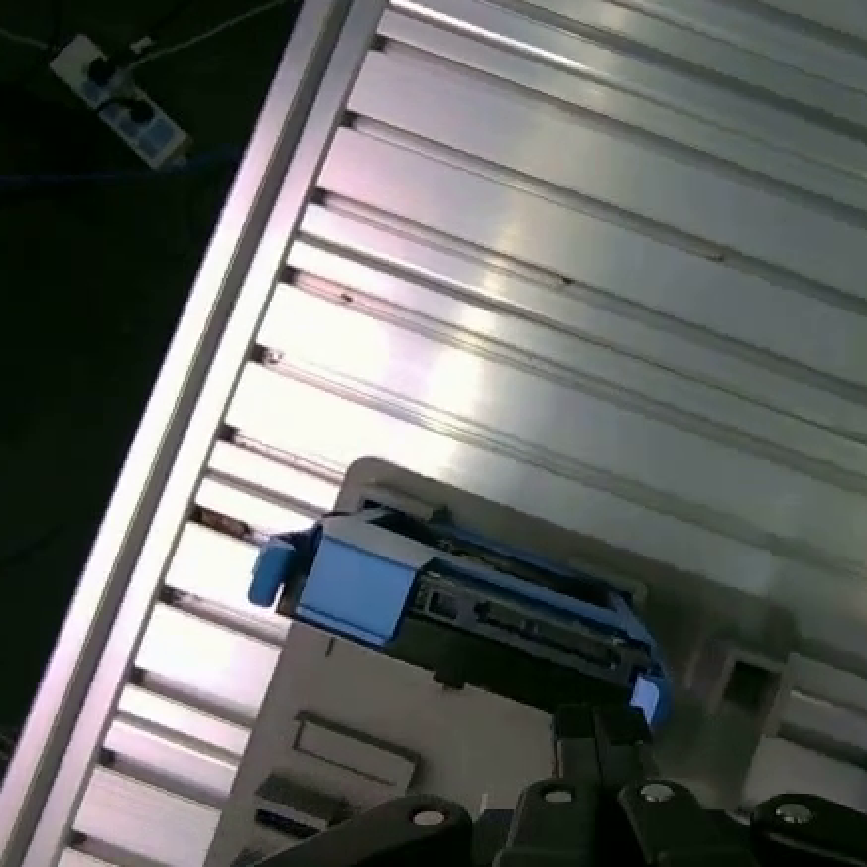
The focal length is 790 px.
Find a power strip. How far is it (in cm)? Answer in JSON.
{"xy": [157, 139], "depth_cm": 119.7}
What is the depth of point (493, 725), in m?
0.355
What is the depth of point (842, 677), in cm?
36.6
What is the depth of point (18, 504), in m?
1.195
